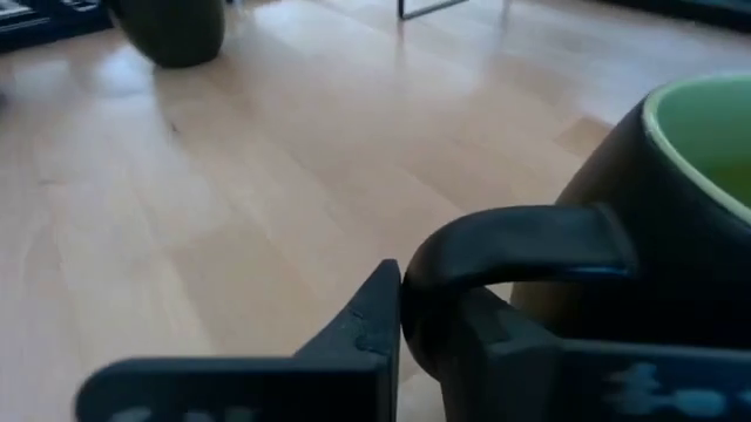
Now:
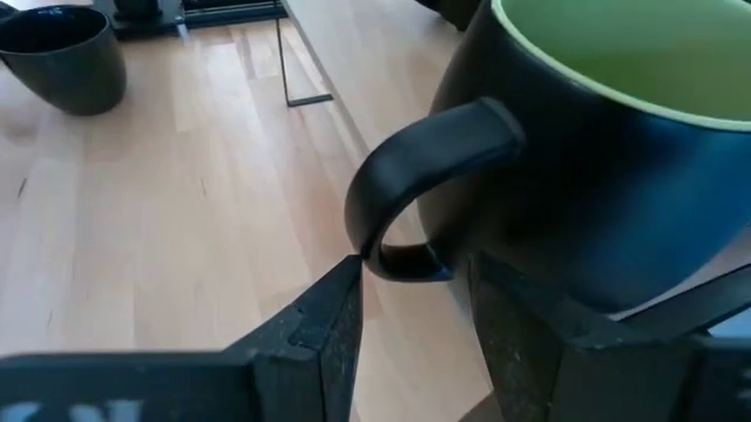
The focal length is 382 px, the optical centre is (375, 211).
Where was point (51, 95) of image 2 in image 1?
[161, 35]
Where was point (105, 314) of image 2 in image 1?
[396, 196]
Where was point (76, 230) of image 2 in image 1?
[280, 143]
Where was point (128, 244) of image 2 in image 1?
[355, 138]
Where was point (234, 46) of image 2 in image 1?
out of view
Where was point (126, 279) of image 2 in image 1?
[386, 164]
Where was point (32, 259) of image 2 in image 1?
[253, 177]
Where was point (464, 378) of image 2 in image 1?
out of view
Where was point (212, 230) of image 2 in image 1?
[436, 108]
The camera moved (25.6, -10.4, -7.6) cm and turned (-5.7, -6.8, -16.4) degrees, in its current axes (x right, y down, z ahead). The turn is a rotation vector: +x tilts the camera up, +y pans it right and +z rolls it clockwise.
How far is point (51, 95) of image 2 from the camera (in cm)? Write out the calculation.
In image 1: (161, 35)
Lens distortion: small
Without the rotation = (161, 35) rotated by (5.7, 6.8, 16.4) degrees = (269, -51)
Disparity in x = 269 - 51 = 218 px
Pixels from centre = 269 - 375 = -106 px
Depth = (focal length * move right - pixels from centre * move ahead) / disparity = (382 * 25.6 - (-106) * (-7.6)) / 218 = (9779.2 - 805.6) / 218 = 8973.6 / 218 = 41.2 cm
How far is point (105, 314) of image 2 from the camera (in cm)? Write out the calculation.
In image 1: (396, 196)
Lens distortion: small
Without the rotation = (396, 196) rotated by (5.7, 6.8, 16.4) degrees = (451, 171)
Disparity in x = 451 - 105 = 346 px
Pixels from centre = 451 - 375 = 76 px
Depth = (focal length * move right - pixels from centre * move ahead) / disparity = (382 * 25.6 - 76 * (-7.6)) / 346 = (9779.2 - (-577.6)) / 346 = 10356.8 / 346 = 29.9 cm
